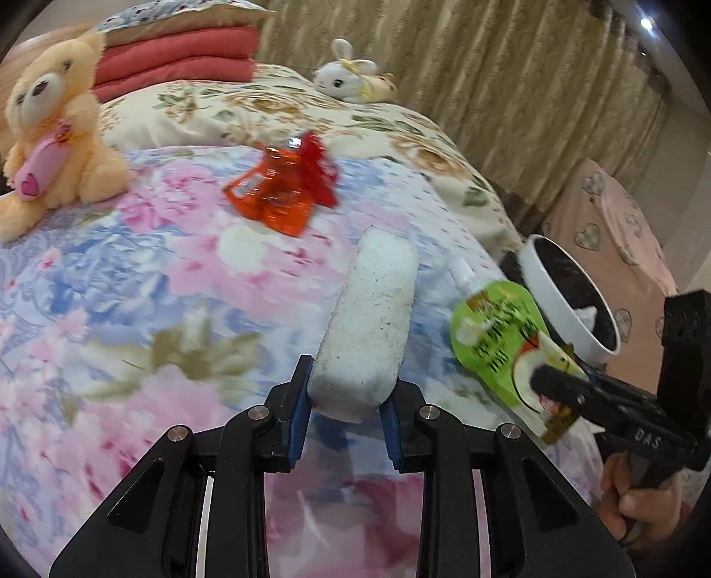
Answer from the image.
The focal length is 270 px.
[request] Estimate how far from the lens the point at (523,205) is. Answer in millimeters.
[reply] It's about 1549 millimeters away.
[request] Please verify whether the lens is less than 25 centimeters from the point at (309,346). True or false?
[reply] true
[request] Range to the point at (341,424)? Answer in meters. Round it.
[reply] The point at (341,424) sits about 0.13 meters away.
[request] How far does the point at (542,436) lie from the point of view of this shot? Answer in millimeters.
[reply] Its depth is about 128 millimeters.
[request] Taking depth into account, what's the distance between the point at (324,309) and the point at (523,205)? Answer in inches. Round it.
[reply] Just about 78 inches.
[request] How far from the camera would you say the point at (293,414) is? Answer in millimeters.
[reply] Its depth is about 78 millimeters.
